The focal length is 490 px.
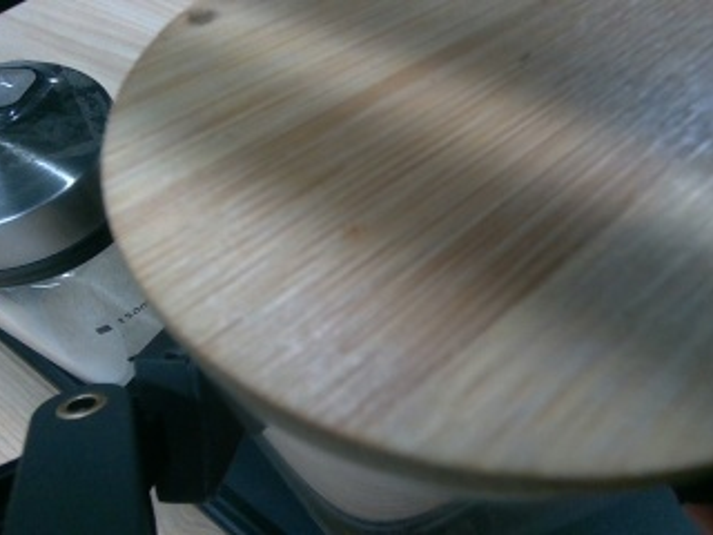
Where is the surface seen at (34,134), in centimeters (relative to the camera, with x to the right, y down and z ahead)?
(-7.2, -3.0, 11.3)

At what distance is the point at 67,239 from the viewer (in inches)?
4.45

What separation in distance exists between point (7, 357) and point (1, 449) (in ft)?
0.126

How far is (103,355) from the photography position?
0.139 m

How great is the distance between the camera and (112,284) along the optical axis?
0.421ft

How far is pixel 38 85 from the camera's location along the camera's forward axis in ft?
0.397

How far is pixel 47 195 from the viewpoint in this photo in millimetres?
106

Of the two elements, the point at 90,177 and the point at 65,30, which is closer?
the point at 90,177

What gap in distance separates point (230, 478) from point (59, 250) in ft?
0.335

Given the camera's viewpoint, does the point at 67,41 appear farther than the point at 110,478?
Yes

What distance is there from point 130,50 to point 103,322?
0.262m

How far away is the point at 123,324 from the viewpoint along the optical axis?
13.3cm

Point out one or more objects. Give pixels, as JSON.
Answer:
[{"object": "round wooden lid", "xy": [495, 224]}]

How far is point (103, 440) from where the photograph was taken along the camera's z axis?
0.069m

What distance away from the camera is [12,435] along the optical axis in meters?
0.193

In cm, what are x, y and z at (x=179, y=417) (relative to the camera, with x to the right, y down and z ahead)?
(-2.9, 2.5, 8.2)

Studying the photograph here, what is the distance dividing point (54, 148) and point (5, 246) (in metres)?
0.024

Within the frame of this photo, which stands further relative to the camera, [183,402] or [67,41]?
[67,41]
